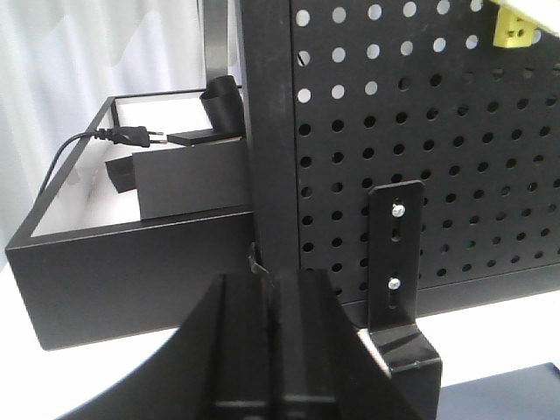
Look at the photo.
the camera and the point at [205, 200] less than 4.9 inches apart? No
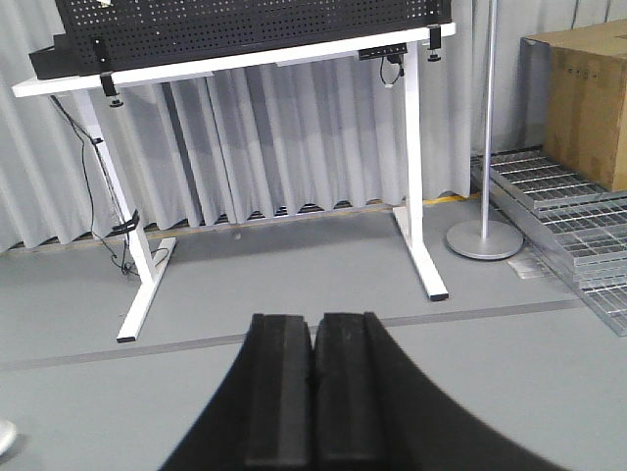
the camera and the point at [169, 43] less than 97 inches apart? Yes
